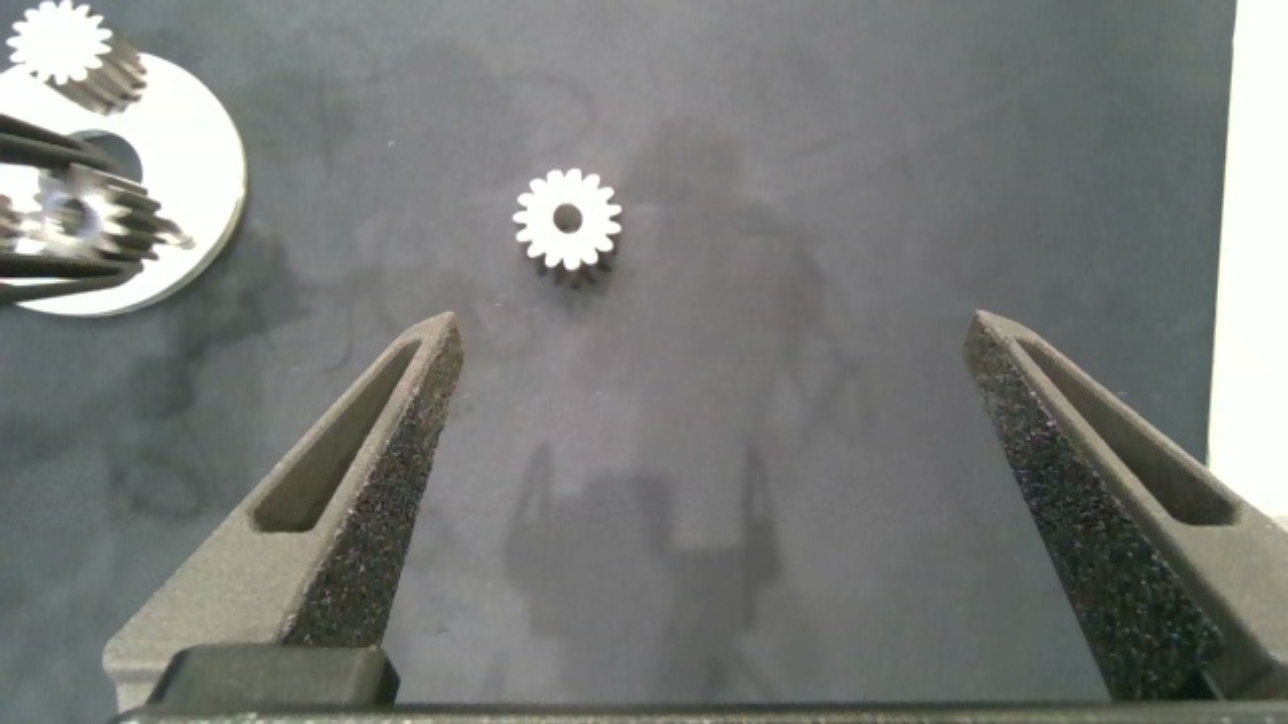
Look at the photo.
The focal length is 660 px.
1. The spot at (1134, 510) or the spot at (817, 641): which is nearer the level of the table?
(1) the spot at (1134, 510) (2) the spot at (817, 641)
(2)
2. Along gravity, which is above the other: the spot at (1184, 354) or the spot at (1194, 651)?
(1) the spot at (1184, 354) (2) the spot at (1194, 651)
(2)
